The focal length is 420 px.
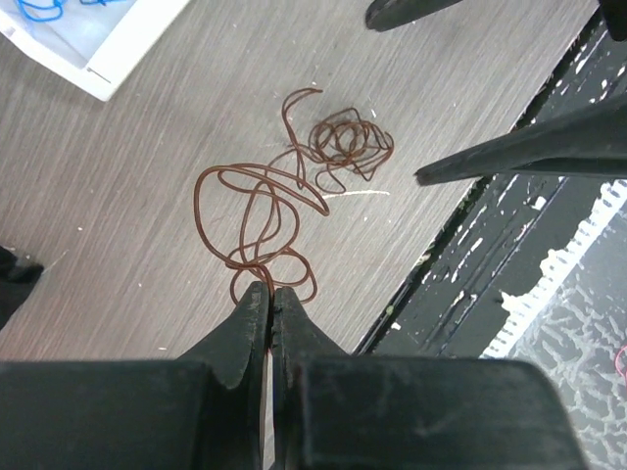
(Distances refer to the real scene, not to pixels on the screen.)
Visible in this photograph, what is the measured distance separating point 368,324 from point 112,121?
303 mm

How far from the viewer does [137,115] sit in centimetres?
34.3

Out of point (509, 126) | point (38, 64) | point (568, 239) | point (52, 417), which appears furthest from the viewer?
point (568, 239)

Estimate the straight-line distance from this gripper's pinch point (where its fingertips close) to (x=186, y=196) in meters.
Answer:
0.24

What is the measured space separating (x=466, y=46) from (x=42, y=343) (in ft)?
1.54

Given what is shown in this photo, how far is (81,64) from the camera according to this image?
0.30 metres

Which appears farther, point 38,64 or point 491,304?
point 491,304

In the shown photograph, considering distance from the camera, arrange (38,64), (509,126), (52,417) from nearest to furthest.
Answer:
(52,417) → (38,64) → (509,126)

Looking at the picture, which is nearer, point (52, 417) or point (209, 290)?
point (52, 417)

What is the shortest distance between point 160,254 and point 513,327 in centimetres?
36.0

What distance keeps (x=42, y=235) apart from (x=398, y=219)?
0.32m

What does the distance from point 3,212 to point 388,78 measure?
1.163 ft

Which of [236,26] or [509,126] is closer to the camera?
[236,26]

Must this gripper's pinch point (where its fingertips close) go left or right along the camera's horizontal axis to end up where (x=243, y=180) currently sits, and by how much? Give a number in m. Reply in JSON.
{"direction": "left", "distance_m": 0.046}

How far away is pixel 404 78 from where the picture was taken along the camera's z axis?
0.37m

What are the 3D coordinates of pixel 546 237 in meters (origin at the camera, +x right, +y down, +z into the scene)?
(0.222, 0.002, 0.426)

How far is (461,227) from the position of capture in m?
0.41

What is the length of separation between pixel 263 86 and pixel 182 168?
0.10 meters

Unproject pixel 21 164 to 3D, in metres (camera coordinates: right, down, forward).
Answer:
(-0.250, -0.061, 0.338)

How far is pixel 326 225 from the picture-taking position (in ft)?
1.29

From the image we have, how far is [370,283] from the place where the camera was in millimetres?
417

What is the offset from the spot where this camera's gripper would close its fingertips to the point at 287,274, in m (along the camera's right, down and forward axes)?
(-0.009, 0.019, 0.253)

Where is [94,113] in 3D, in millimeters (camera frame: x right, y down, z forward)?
(-183, -102, 337)

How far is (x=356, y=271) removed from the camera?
1.350ft

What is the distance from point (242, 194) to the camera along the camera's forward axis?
0.38 m

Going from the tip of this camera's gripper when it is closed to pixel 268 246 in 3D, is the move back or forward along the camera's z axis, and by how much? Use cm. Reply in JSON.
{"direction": "forward", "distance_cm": 24.3}

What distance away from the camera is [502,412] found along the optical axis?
0.03 metres
